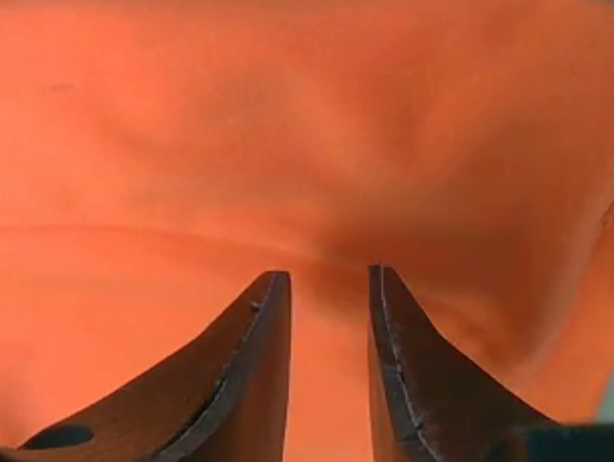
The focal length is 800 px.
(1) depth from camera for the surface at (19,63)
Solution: 6.4 inches.
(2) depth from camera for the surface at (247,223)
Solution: 6.7 inches.
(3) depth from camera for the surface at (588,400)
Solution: 6.7 inches.
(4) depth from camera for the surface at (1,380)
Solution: 8.4 inches.
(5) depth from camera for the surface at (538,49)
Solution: 5.4 inches.
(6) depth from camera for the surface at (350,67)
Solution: 5.8 inches.
